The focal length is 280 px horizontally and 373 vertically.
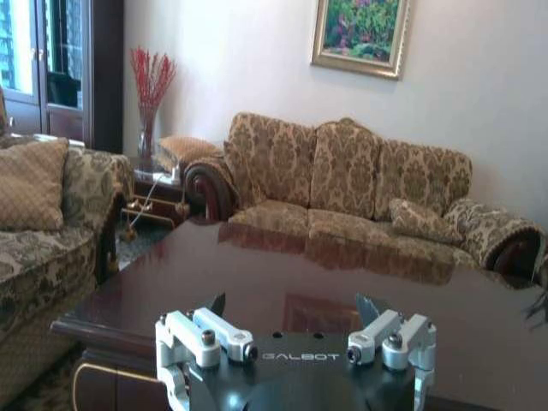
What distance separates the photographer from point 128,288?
30.03 inches

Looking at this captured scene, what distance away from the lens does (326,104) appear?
255.2 cm

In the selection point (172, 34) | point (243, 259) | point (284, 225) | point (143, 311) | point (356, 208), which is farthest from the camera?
point (172, 34)

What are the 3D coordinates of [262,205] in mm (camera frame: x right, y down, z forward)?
(-112, -8, 2032)

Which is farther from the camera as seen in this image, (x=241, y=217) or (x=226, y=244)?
(x=241, y=217)

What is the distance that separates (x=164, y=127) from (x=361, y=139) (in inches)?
72.60

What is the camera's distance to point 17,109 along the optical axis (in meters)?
2.40

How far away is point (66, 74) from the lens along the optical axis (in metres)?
2.40

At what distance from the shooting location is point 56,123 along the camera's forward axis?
2376mm

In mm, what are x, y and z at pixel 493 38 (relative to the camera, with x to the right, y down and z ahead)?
(1847, -1079, 2368)

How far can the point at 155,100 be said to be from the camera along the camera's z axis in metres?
2.53

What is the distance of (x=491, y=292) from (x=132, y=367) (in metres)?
1.31

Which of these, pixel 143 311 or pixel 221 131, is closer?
pixel 143 311

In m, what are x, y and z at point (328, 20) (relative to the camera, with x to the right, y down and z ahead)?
(0.445, -1.231, 2.444)

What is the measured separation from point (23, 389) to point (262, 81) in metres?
2.22

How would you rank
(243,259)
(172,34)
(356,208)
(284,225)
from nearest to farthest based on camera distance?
(243,259) → (284,225) → (356,208) → (172,34)

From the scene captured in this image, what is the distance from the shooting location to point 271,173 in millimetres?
2324

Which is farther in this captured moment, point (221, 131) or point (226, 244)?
point (221, 131)

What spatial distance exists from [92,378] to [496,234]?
2072 mm

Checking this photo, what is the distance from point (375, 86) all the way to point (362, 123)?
264mm

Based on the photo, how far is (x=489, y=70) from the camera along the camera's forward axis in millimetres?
2401

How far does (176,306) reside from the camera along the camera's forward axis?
0.72 meters

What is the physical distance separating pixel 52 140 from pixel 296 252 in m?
1.21
